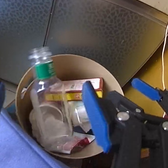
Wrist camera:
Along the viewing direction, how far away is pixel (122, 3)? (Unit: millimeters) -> It's about 386 millimeters away.
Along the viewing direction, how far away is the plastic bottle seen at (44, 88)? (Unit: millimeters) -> It's about 281 millimeters away.
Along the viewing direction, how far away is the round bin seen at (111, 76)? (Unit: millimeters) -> It's about 345 millimeters away.
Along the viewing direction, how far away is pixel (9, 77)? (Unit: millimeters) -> It's about 771 millimeters away.
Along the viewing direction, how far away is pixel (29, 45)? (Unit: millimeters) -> It's about 555 millimeters away.
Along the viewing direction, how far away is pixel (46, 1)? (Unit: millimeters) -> It's about 402 millimeters away.
